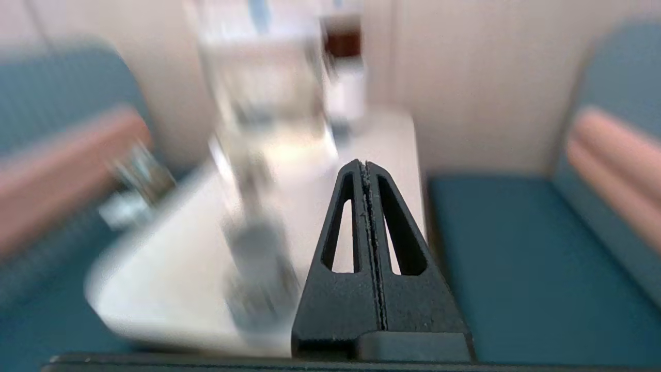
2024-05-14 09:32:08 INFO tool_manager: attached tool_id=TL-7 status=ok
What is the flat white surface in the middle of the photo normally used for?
It is a table, normally used for putting things on, such as food and drinks.
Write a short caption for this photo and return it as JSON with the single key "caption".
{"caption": "A black gripper in front of a blurred white table between padded seats"}
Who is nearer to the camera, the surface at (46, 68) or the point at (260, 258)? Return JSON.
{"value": "point at (260, 258)"}
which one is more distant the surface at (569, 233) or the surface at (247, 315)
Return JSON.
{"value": "surface at (569, 233)"}
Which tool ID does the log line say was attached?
TL-7
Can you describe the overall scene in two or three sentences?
A black gripper with two tapered fingers is in sharp focus at the front, with its fingertips together. Behind it, blurred, a white table with several items on it stands between two padded blue seats with pinkish-orange bands on their backs. The wall at the back is pale and beige.
